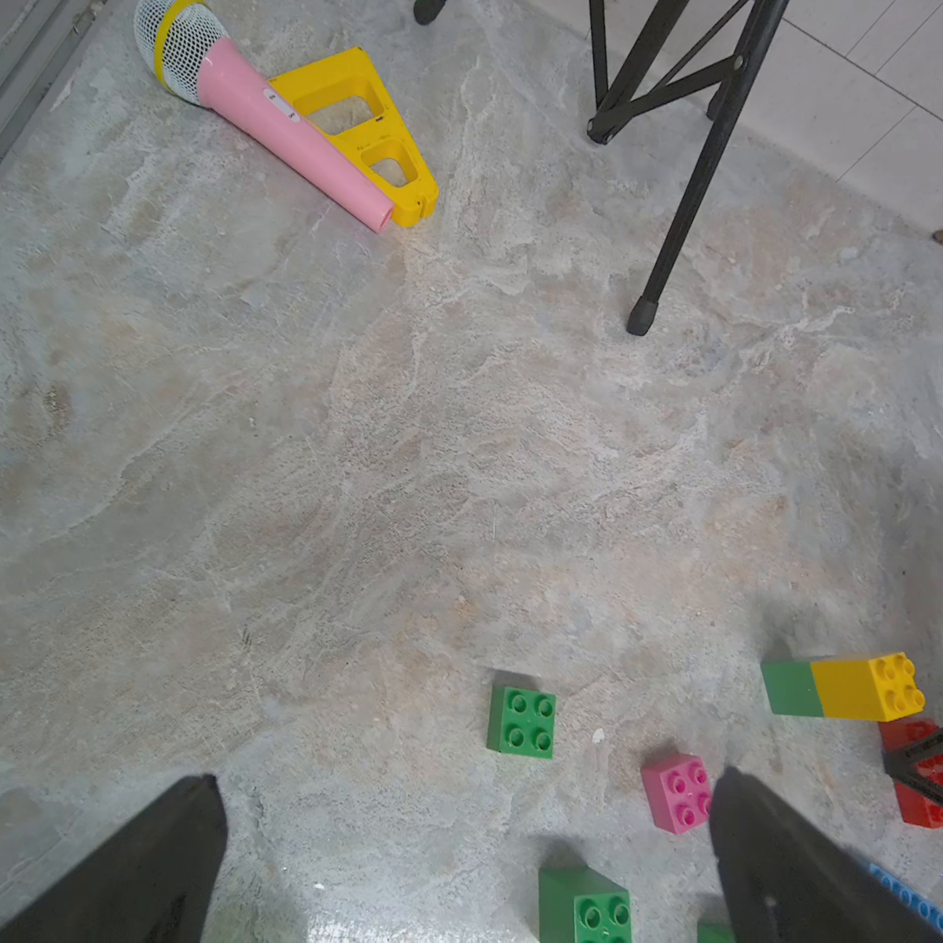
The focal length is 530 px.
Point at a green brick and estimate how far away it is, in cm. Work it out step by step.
Position in the image: (581, 901)
Opposite edges: (539, 905), (629, 905)
Span in the image = 629 - 539 = 90 px
Real span ≈ 4.5 cm
Distance = focal length * real span / span in the image = 530 * 4.5 / 90 = 26.5 cm
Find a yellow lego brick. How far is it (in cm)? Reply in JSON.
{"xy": [864, 685], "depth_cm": 31.3}
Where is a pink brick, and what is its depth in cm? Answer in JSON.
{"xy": [675, 780], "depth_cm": 30.1}
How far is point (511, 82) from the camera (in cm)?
43.7
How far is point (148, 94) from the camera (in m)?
0.333
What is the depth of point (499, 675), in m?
0.303
